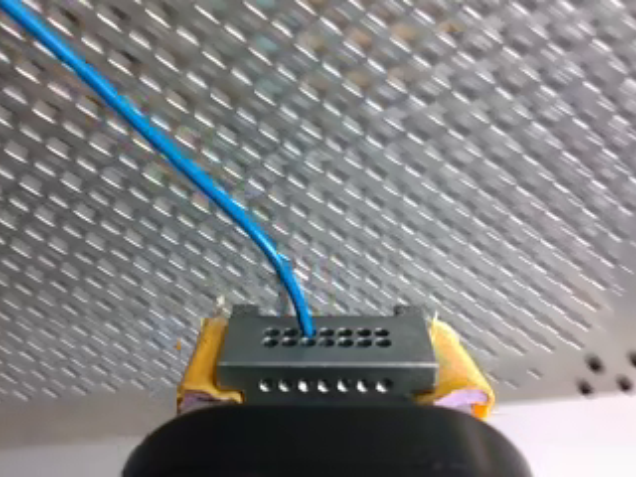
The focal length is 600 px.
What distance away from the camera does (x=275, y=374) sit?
11.0 cm

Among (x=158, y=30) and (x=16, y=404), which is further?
(x=16, y=404)

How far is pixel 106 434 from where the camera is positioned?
17.73 inches

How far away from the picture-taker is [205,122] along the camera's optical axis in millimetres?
284

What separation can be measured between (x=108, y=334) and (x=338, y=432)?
32.8 centimetres

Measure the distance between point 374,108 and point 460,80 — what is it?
0.133 feet

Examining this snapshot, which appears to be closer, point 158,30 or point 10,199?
point 158,30

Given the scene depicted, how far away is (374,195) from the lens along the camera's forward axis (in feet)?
1.043

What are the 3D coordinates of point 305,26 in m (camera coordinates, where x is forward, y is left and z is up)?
(0.257, 0.005, 0.090)

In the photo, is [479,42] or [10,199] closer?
[479,42]

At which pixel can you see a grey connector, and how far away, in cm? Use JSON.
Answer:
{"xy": [326, 354], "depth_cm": 11.2}

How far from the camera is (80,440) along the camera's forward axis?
45.4cm

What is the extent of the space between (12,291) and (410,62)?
254mm

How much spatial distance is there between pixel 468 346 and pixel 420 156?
16.4 centimetres

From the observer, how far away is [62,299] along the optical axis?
353 millimetres

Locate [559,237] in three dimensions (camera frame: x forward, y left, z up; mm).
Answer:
(346, -139, 0)

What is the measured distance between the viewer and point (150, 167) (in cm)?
29.8

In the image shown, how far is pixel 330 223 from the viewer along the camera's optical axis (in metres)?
0.328
